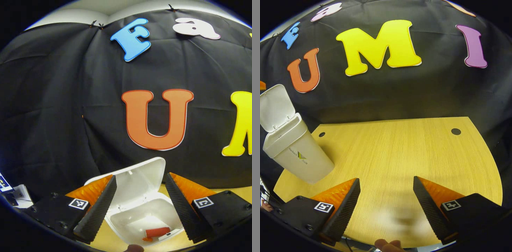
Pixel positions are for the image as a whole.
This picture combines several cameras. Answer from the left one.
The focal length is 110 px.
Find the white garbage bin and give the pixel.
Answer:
[144, 213]

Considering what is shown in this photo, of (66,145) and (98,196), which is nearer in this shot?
(98,196)

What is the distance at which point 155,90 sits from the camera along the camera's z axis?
419 mm

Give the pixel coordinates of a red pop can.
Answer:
(157,232)

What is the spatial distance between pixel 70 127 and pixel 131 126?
0.37m

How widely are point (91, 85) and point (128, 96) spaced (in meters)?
0.27

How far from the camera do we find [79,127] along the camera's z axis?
25.25 inches

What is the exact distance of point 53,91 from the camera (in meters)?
0.51

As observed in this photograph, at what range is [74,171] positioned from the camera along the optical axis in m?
0.62

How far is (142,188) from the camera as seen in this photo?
229 mm

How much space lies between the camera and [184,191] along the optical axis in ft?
0.26

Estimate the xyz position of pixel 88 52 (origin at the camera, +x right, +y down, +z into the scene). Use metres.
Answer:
(-0.272, -0.547, 0.563)

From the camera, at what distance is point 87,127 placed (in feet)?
2.14

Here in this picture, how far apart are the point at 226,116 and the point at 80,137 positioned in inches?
29.16

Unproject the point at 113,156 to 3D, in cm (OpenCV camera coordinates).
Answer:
(-7.5, 19.8, 61.8)

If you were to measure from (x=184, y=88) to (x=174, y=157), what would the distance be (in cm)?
32.2

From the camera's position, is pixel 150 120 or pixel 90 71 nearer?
pixel 150 120

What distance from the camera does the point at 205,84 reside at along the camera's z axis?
30.4cm

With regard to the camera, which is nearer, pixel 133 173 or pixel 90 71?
pixel 133 173
